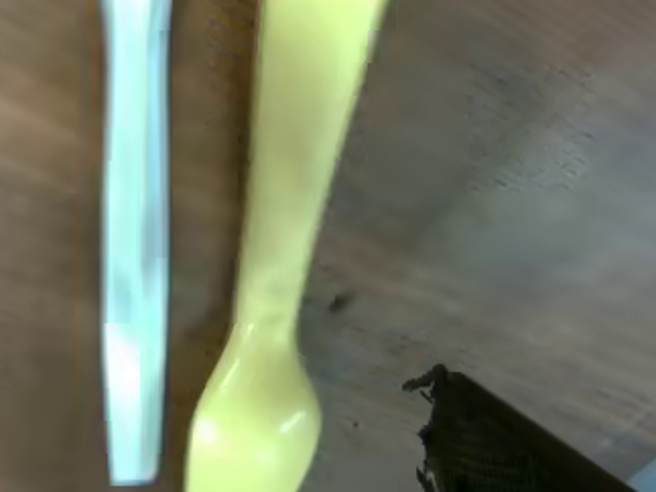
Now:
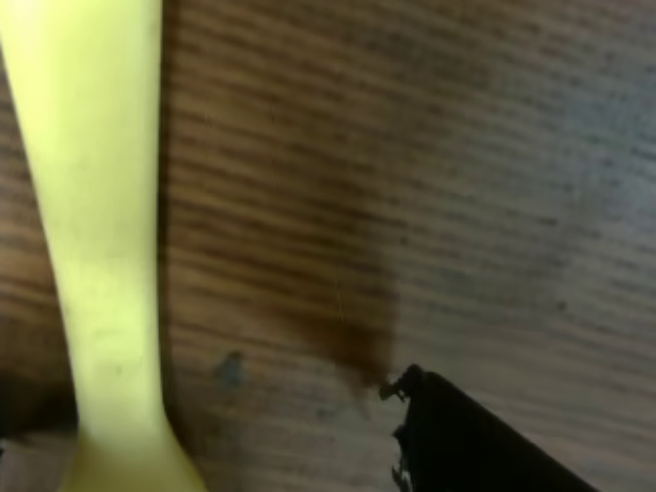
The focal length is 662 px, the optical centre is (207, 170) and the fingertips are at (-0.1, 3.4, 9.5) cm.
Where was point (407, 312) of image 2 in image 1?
[467, 288]
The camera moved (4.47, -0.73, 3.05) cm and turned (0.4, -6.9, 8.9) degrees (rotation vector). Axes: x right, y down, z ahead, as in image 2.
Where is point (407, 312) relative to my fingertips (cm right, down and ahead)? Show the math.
In image 1: (467, 288)
Lens distortion: small
Without the rotation = (467, 288) rotated by (-0.4, 6.9, -8.9) degrees = (581, 249)
Disparity in x = 581 − 407 = 174 px
Pixels from centre = 581 − 207 = 374 px
Depth = (focal length × move right − pixels from centre × move ahead) ÷ disparity = (662 × 4.47 − 374 × 3.05) ÷ 174 = (2959.14 − 1140.7) ÷ 174 = 1818.44 ÷ 174 = 10.5 cm
Right of the camera = (x − centre x) × depth ÷ focal length = (407 − 207) × 10.5 ÷ 662 = 3.2 cm
Down from the camera = (y − centre y) × depth ÷ focal length = (312 − 170) × 10.5 ÷ 662 = 2.3 cm
From the fingertips = (right, down, depth) − fingertips = (3.2, 2.3, 10.5) − (-0.1, 3.4, 9.5) = (3.3, -1.1, 1.0) cm
Between the fingers? maybe
